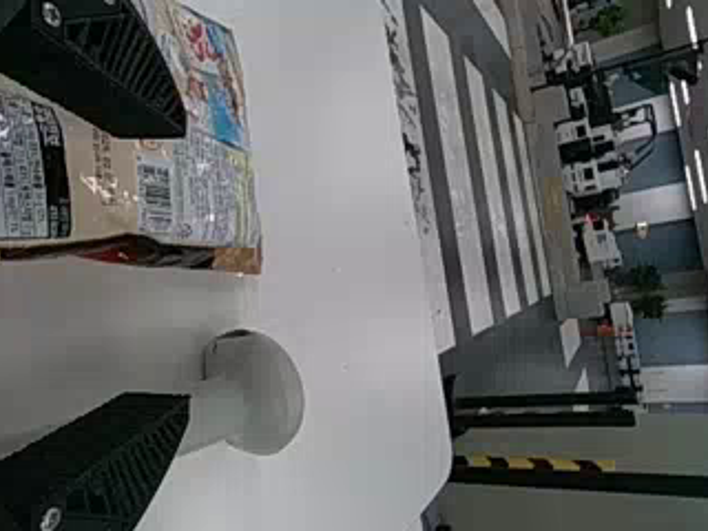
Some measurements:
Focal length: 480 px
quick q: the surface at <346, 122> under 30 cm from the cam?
no
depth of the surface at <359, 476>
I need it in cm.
I'd say 42.9 cm.
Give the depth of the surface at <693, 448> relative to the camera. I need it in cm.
202.4 cm.
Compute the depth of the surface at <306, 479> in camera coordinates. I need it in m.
It's 0.367 m away.
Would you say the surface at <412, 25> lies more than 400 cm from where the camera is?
no
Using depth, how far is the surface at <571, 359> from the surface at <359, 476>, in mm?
Around 7006 mm, point to point.
